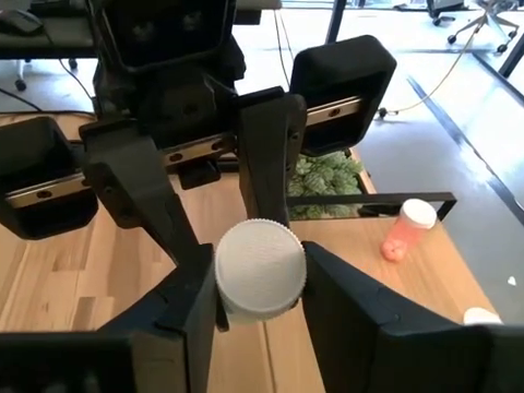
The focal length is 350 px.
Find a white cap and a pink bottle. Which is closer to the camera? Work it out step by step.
White cap: pixel (259, 255), depth ~ 9.7 cm
Pink bottle: pixel (417, 218), depth ~ 28.6 cm
Depths: 9.7 < 28.6
Closer to the camera: white cap
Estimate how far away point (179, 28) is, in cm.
13.8
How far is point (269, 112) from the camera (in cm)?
15.1
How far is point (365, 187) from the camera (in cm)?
51.5
